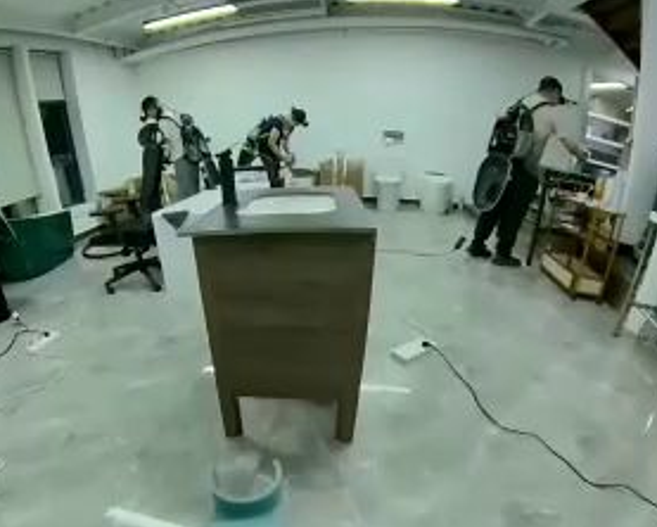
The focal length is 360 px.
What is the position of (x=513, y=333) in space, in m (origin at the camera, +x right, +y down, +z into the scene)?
(1.062, 0.346, 1.990)

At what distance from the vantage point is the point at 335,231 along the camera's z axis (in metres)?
0.864

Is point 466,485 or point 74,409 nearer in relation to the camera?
point 466,485

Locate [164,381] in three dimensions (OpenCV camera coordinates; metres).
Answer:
(-0.729, 0.502, 1.429)

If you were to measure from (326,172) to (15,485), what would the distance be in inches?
184.71

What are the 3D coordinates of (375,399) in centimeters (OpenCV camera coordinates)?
(20.5, 53.4, 138.2)

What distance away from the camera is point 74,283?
2626mm

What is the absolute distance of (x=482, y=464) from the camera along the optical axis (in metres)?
1.086

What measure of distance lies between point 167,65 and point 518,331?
18.620 ft

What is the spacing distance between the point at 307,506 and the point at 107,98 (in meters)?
5.860

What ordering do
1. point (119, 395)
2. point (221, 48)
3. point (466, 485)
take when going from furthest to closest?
point (221, 48) → point (119, 395) → point (466, 485)

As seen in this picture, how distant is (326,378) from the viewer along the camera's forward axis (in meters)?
1.050

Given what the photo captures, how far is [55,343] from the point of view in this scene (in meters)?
1.714

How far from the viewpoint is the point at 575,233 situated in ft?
9.830

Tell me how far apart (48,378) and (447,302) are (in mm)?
2367

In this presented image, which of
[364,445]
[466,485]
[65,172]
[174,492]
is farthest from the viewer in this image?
[65,172]

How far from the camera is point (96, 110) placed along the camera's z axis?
4.473m

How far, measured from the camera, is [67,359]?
155.4cm

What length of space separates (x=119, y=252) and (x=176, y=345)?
216.1 centimetres

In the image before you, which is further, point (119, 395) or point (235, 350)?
point (119, 395)

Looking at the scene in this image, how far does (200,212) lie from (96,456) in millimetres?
1539

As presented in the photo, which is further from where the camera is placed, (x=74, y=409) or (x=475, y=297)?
(x=475, y=297)

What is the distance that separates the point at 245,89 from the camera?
510.0cm
